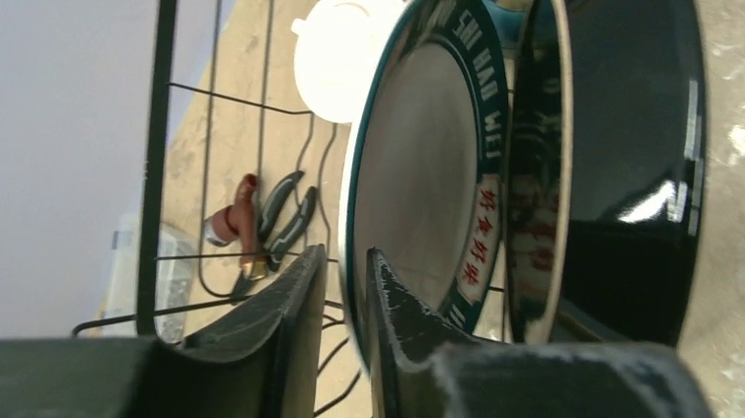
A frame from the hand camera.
Prompt: Please find the distance between the glossy black plate near x=624, y=142 and the gripper's fingertips. I need it in mm. Roughly is fine. Number only.
Response: 90

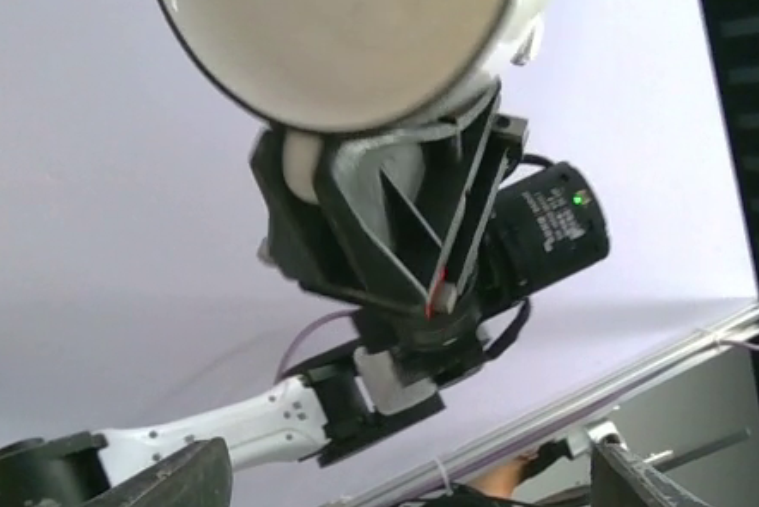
Prompt: Please find the distance between the cup near x=342, y=2 and the gripper's fingertips. I need it in mm. Roughly is fine. Number only.
Response: 127

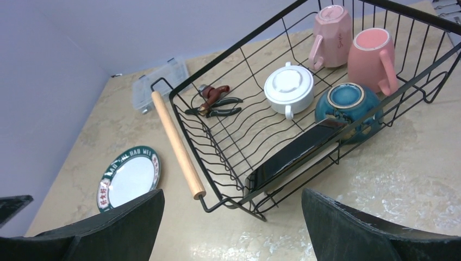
Prompt: Please find the distance between the white two-handled cup near x=288, y=87 and the gripper's fingertips. I need it in mm. Roughly is fine. Number only.
Response: 392

